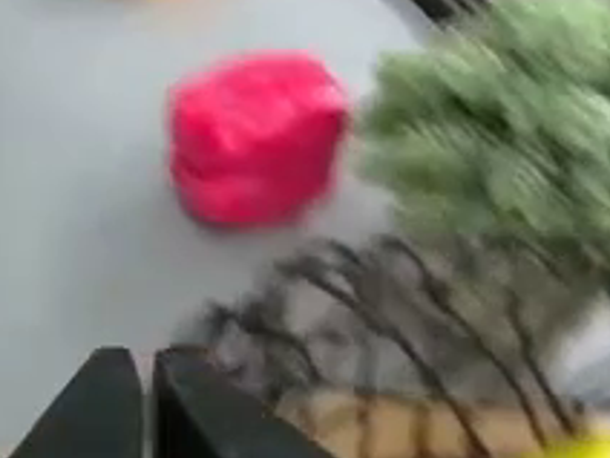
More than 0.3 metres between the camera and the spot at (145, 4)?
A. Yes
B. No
A
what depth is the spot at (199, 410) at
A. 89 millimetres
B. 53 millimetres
A
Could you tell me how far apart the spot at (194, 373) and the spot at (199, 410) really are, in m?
0.011 metres.
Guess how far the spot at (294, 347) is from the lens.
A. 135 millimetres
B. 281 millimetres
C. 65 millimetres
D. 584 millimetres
B
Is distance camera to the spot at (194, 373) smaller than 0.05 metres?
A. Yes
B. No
B
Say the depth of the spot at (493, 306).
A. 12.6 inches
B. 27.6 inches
A
